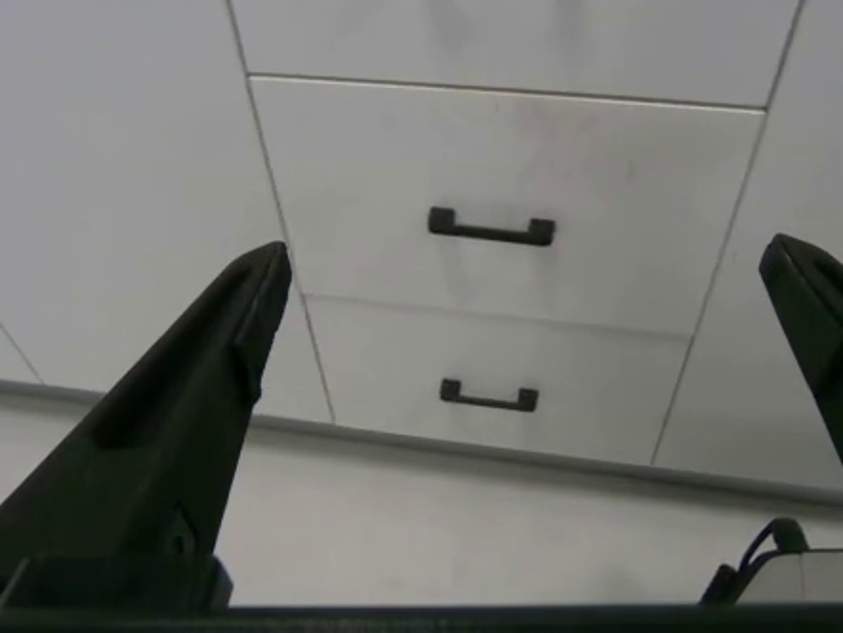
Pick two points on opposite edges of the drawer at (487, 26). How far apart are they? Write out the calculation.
Actual span ≈ 35.7 cm
Opposite edges: (239, 26), (788, 26)
Span in pixels = 788 − 239 = 549 px
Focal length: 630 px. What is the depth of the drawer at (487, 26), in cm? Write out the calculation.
Depth = focal length × actual span ÷ span in pixels = 630 × 35.7 ÷ 549 = 41.0 cm
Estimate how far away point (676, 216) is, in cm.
46.9
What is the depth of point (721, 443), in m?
0.634
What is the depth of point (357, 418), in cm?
69.9
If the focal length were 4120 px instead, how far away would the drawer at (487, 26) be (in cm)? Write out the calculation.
Depth = focal length × actual span ÷ span in pixels = 4120 × 35.7 ÷ 549 = 267.9 cm
